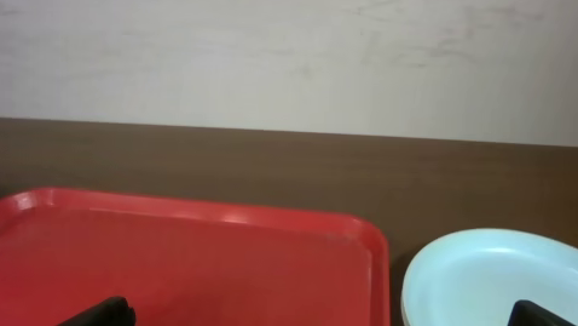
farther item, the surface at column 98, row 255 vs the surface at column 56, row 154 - The surface at column 56, row 154.
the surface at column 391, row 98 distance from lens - 58.2cm.
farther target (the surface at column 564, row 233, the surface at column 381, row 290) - The surface at column 564, row 233.
